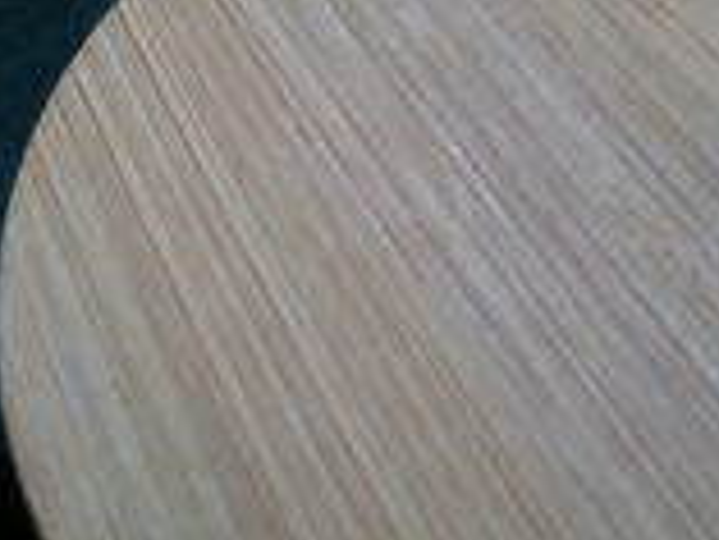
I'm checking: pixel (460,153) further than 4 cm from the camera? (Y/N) Y.
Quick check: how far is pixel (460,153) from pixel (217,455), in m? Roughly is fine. About 0.03 m.
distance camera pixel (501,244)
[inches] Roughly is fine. The depth is 3 in.
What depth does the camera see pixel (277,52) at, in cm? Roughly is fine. 8 cm.
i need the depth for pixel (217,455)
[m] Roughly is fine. It's about 0.06 m away.
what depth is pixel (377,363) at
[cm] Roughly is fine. Somewhere near 7 cm.
